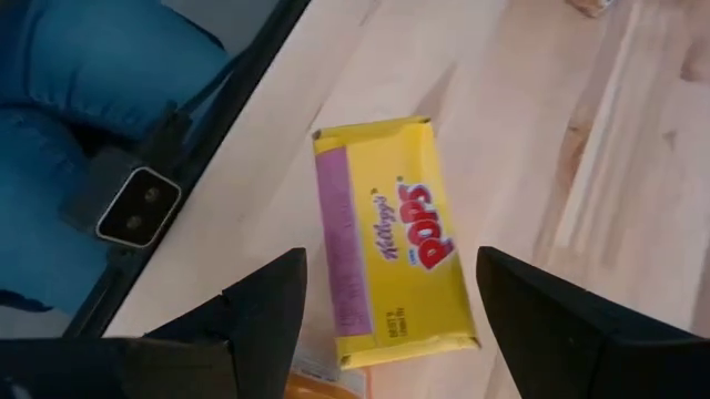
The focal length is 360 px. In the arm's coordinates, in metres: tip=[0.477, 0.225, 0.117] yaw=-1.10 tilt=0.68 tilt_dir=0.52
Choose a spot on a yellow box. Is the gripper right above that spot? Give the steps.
Yellow box: at (397, 288)
Where the gripper would land: (396, 260)
Gap right in the picture ≈ 0.000 m
Gap up in the picture ≈ -0.009 m
Picture right, in the arm's axes = (cos(yaw), sin(yaw)) = (cos(-1.10), sin(-1.10)) = (0.454, -0.891)
Picture up, in the arm's axes = (-sin(yaw), cos(yaw)) = (0.891, 0.454)
Move = gap right × picture right + gap up × picture up = 0.000 × (0.454, -0.891) + (-0.009) × (0.891, 0.454) = (-0.008, -0.004) m
New position = tip + move = (0.477, 0.225) + (-0.008, -0.004) = (0.469, 0.221) m
Length of the move = √((-0.008)² + (-0.004)²) = 0.009 m
Lined up (within 0.02 m)? 0.009 < 0.02, so yes
